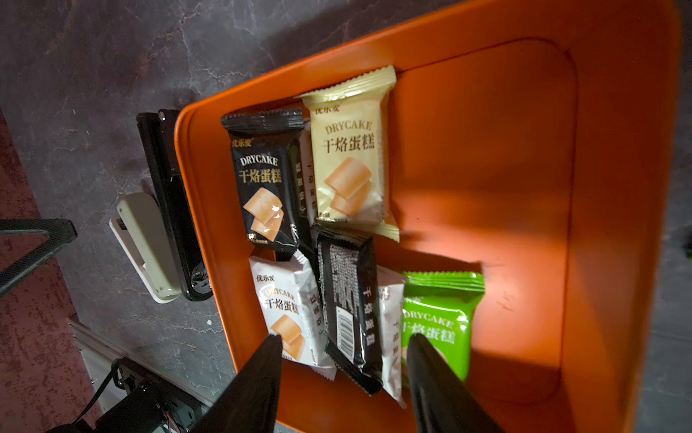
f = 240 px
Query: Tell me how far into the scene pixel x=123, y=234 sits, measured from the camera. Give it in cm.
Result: 25.5 centimetres
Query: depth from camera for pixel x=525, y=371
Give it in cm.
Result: 13.6 centimetres
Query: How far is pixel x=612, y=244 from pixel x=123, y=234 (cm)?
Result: 36.3 centimetres
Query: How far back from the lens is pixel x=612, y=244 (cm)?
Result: 7.8 centimetres
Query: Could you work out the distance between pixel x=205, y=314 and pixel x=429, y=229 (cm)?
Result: 26.2 centimetres
